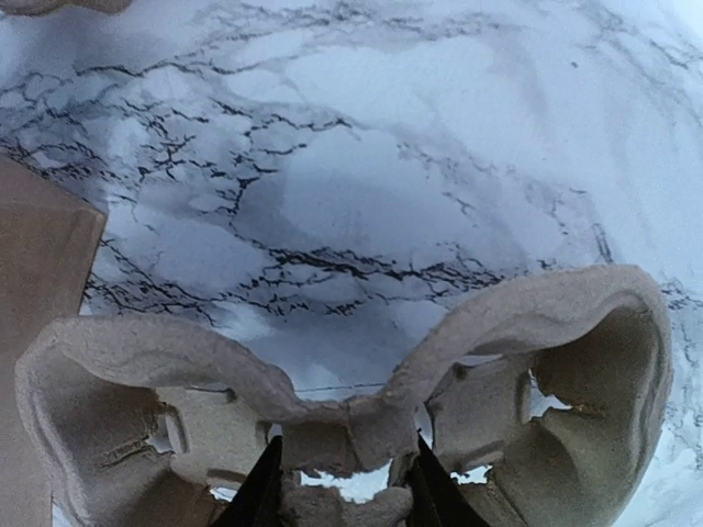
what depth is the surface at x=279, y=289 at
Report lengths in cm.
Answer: 13.1
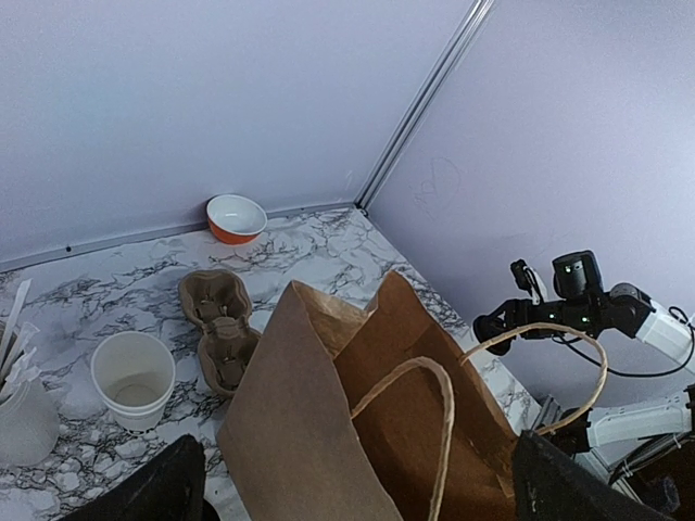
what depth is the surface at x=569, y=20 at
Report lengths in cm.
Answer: 56.9
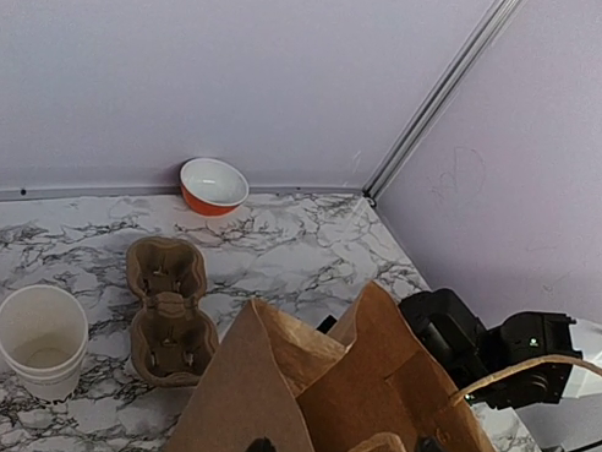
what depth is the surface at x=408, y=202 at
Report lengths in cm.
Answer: 93.3
